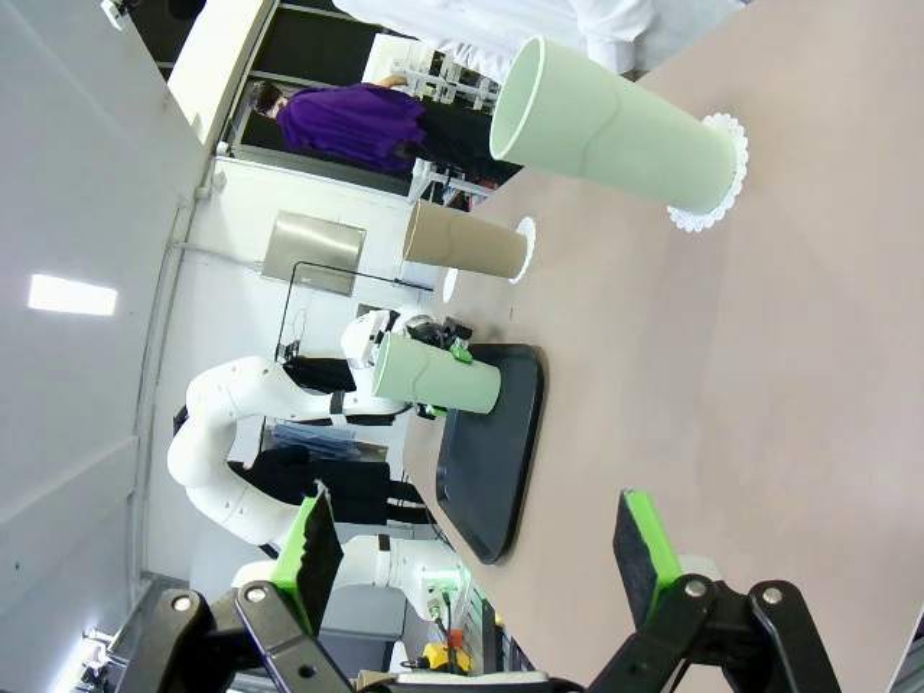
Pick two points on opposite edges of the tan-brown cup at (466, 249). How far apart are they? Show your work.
Physical size ~ 7.3 cm
Edges: (464, 270), (472, 216)
Size in pixels = sqrt((472 - 464)**2 + (270 - 216)**2) = 55 px
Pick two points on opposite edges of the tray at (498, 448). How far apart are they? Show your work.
Physical size ~ 26.7 cm
Edges: (468, 544), (508, 344)
Size in pixels = sqrt((508 - 468)**2 + (544 - 344)**2) = 204 px
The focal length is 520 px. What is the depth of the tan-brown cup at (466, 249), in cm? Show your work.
Distance = focal length * physical size / size in pixels = 520 * 7.3 / 55 = 69.0 cm
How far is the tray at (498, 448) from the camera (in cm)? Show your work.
Distance = focal length * physical size / size in pixels = 520 * 26.7 / 204 = 68.1 cm
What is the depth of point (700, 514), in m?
0.30
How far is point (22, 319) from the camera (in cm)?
196.9
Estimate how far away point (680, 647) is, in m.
0.07
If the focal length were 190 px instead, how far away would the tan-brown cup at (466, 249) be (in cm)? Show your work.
Distance = focal length * physical size / size in pixels = 190 * 7.3 / 55 = 25.2 cm
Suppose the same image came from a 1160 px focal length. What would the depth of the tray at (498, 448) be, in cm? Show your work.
Distance = focal length * physical size / size in pixels = 1160 * 26.7 / 204 = 151.8 cm
